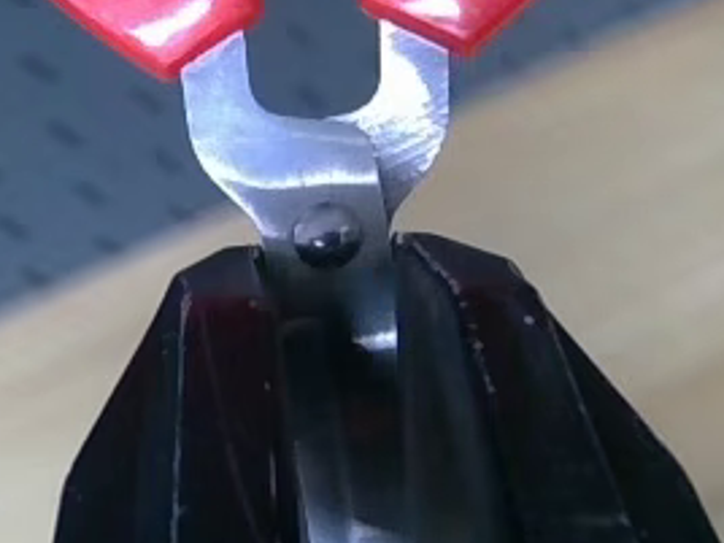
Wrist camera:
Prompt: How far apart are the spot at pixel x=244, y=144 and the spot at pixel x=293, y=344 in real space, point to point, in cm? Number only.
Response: 2

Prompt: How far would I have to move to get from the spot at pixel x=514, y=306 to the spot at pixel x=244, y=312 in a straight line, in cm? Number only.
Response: 2

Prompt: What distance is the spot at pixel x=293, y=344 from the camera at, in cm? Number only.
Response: 10

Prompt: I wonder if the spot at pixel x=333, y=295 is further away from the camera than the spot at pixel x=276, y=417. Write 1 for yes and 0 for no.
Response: 1

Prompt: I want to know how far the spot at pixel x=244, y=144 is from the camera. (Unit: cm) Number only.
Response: 10

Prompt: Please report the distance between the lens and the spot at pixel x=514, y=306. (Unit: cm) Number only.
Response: 9

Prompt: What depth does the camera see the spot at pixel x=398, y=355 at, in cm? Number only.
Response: 10

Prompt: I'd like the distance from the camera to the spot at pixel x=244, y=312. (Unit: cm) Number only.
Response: 9

